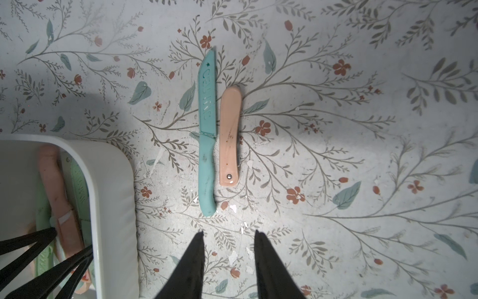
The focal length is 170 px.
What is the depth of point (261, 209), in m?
0.190
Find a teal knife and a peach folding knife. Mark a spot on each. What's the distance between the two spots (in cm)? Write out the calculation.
Teal knife: pixel (207, 155), depth ≈ 18.7 cm
Peach folding knife: pixel (229, 139), depth ≈ 17.9 cm
Difference across the image ≈ 3.0 cm
Depth difference = 18.7 - 17.9 = 0.8 cm
Straight-line distance = sqrt(difference across the image^2 + depth difference^2) = sqrt(3.0^2 + 0.8^2) = 3.1 cm
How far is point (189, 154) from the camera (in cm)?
19.9
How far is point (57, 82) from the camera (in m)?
0.223
